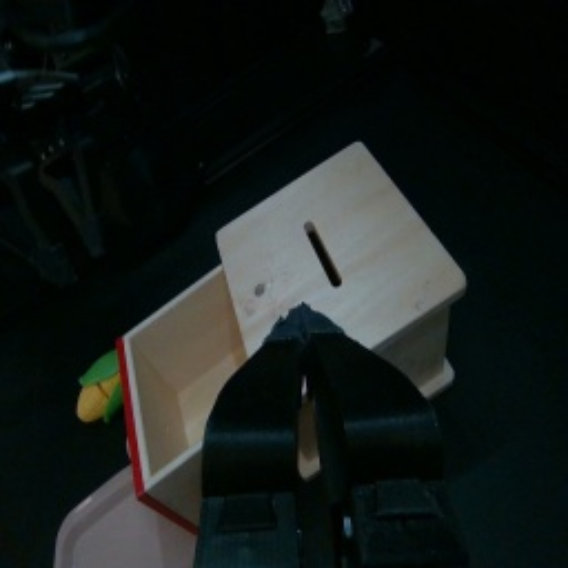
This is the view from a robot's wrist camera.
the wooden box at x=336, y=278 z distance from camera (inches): 11
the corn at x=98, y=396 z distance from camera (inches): 15
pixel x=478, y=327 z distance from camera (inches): 13
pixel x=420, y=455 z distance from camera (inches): 3
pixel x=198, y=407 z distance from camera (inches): 14
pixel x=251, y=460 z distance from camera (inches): 3
